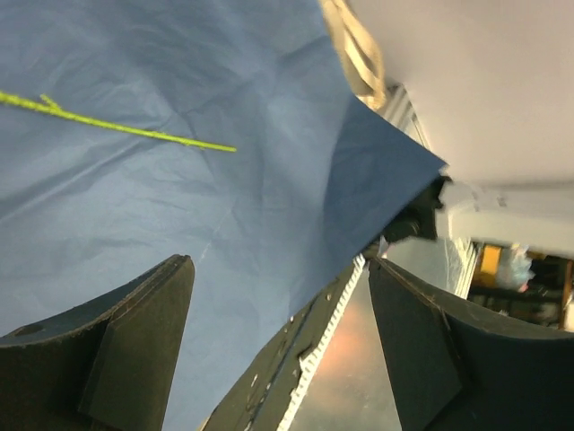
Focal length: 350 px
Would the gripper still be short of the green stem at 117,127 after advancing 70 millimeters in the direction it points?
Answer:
yep
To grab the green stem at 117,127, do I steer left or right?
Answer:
left
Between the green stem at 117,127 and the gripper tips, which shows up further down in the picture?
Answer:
the gripper tips
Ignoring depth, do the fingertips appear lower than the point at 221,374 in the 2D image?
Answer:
nope
